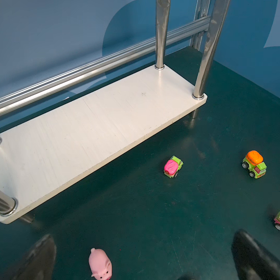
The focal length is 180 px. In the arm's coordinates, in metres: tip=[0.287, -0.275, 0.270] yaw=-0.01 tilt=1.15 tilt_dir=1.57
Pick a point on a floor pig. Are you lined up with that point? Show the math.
Floor pig: at (100, 263)
Going straight down, the gripper lands at: (141, 278)
Offset right in the image ~ -0.065 m
Offset up in the image ~ 0.017 m
Image right, in the arm's axes = (cos(yaw), sin(yaw)) = (cos(-0.01), sin(-0.01)) = (1.000, -0.010)
Image up, in the arm's axes = (-sin(yaw), cos(yaw)) = (0.010, 1.000)
Move = offset right * image right + offset up * image up = -0.065 * (1.000, -0.010) + 0.017 * (0.010, 1.000) = (-0.065, 0.018) m
New position = tip + move = (0.287, -0.275) + (-0.065, 0.018) = (0.222, -0.257) m
Length of the move = sqrt((-0.065)**2 + 0.018**2) = 0.067 m
Lined up (within 0.02 m)? 0.067 >= 0.02, so no
